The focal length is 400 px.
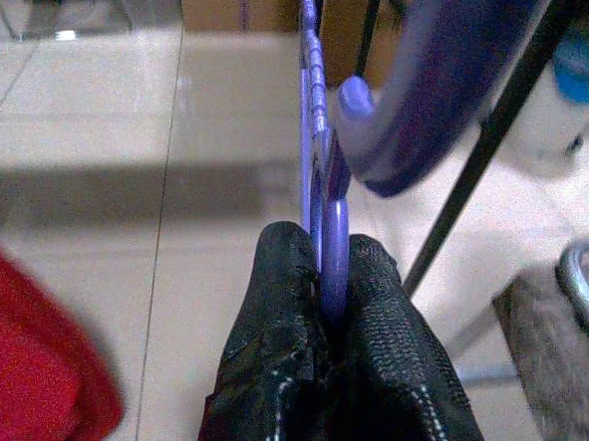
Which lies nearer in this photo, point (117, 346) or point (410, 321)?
point (410, 321)

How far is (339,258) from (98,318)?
887 mm

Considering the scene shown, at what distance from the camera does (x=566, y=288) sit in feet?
1.575

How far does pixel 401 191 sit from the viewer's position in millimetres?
59

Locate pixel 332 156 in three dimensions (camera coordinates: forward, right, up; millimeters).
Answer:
(66, 6, 10)

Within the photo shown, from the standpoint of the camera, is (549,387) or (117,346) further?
(117,346)

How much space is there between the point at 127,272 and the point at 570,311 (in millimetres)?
816

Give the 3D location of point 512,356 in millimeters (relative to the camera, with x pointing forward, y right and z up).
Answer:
(549, 292, -183)

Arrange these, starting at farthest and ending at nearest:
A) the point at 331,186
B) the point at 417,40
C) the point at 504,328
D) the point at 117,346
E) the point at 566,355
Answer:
the point at 117,346, the point at 504,328, the point at 566,355, the point at 331,186, the point at 417,40

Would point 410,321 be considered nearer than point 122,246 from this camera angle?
Yes

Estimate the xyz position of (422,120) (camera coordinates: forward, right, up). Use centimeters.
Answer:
(4.7, 1.5, 1.1)

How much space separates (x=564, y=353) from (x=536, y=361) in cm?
4.0

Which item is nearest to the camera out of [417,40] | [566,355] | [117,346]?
[417,40]

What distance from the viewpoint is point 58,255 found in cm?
90.8

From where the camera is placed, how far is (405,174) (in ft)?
0.176

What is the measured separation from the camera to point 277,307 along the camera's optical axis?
64mm

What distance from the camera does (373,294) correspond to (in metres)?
0.068

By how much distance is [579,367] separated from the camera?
0.443m

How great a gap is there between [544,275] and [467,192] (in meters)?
0.197

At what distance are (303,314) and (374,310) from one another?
0.012 metres

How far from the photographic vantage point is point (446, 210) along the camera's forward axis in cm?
71.6

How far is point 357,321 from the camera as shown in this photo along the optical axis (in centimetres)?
6.5
